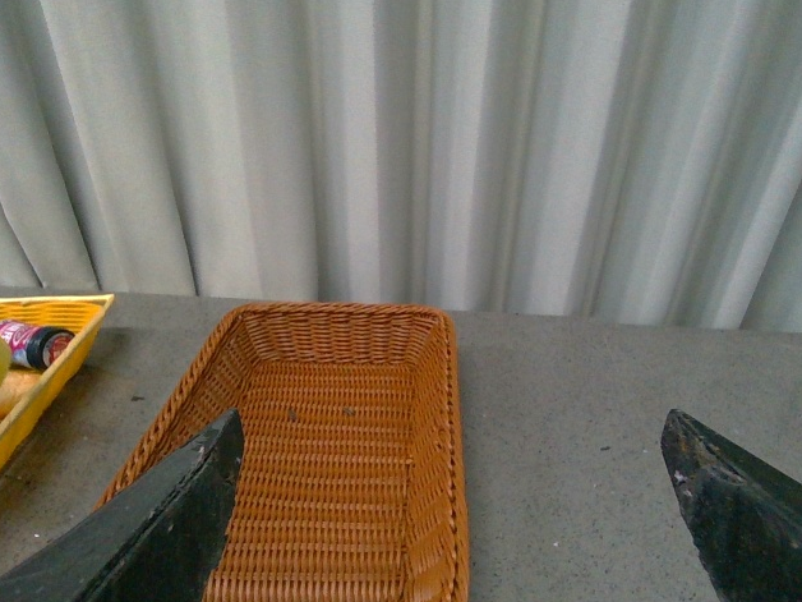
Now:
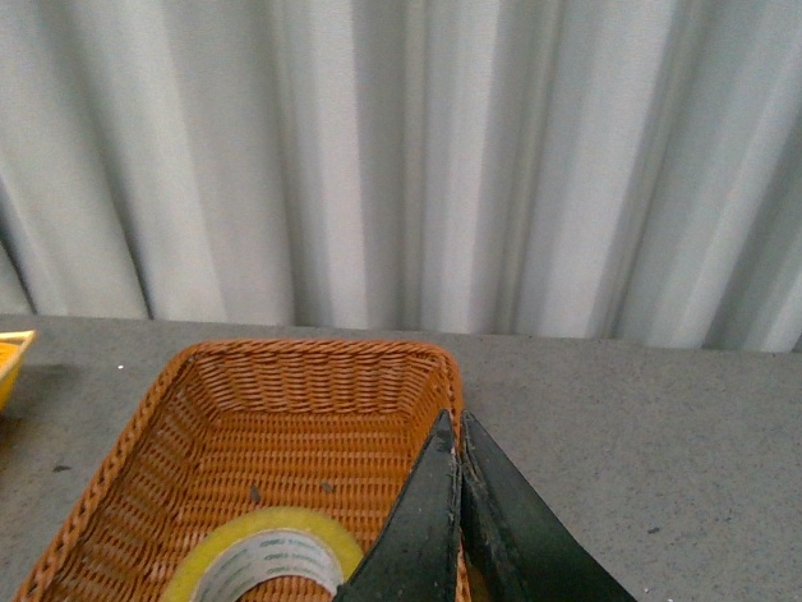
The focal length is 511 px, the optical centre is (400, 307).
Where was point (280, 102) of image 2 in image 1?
[314, 116]
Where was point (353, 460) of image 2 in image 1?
[368, 394]
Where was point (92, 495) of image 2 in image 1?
[175, 400]
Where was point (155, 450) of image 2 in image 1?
[215, 379]
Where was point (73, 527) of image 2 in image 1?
[164, 419]
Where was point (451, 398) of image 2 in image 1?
[448, 346]
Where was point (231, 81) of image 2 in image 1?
[277, 98]
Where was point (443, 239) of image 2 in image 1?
[444, 229]
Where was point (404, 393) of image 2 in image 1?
[410, 347]
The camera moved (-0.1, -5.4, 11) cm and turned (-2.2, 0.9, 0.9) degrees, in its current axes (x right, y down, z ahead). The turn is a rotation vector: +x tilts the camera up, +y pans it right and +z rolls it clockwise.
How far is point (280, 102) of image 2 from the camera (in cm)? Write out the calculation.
Same point in image 1: (314, 116)
Lens distortion: small
Corrected for the turn = (314, 116) rotated by (2.2, -0.9, -0.9) degrees = (301, 94)
Parallax in x = 301 - 280 = 21 px
Pixels from centre = 301 - 400 = -99 px
Depth = (focal length * move right - pixels from centre * move ahead) / parallax = (511 * (-0.1) - (-99) * 11) / 21 = (-51.1 - (-1089)) / 21 = 1037.9 / 21 = 49.4 cm
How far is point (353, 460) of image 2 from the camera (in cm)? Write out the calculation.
Same point in image 1: (368, 394)
Lens distortion: small
Corrected for the turn = (368, 394) rotated by (2.2, -0.9, -0.9) degrees = (361, 375)
Parallax in y = 375 - 460 = -85 px
Pixels from centre = 375 - 307 = 68 px
Depth = (focal length * move down - pixels from centre * move ahead) / parallax = (511 * (-5.4) - 68 * 11) / (-85) = (-2759.4 - 748) / (-85) = -3507.4 / (-85) = 41.3 cm
